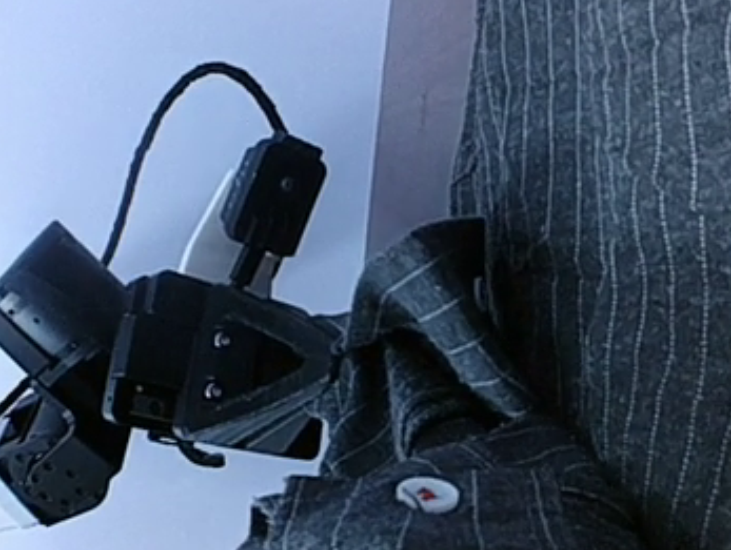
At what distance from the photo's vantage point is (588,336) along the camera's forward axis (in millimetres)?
155

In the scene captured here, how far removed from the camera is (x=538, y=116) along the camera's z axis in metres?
0.19

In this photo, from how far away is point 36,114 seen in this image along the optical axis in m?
0.60

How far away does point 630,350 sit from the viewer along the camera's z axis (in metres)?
0.13

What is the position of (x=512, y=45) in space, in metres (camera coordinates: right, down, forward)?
(0.045, -0.071, 0.211)

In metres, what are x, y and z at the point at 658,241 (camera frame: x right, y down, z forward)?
(0.054, -0.006, 0.125)

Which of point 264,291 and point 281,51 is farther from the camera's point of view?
point 281,51

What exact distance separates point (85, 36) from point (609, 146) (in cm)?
57.2

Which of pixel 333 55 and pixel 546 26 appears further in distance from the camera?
pixel 333 55

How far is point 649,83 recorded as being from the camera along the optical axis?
0.13 meters

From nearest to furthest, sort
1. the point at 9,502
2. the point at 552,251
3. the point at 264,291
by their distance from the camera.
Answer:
1. the point at 552,251
2. the point at 264,291
3. the point at 9,502

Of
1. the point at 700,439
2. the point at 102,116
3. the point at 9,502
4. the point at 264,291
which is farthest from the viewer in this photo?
the point at 102,116

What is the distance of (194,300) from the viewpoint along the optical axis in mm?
298

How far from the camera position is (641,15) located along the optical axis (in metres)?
0.13

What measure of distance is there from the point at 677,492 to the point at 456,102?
0.880ft

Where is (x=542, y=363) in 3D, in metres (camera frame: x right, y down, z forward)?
(0.046, 0.023, 0.182)

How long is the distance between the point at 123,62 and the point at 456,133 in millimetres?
385

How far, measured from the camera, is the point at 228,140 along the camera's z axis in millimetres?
626

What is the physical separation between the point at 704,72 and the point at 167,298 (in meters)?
0.24

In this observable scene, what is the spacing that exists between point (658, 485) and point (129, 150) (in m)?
0.58

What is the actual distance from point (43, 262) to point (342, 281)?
337mm

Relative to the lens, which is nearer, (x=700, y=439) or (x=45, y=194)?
(x=700, y=439)

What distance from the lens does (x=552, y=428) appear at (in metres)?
0.16
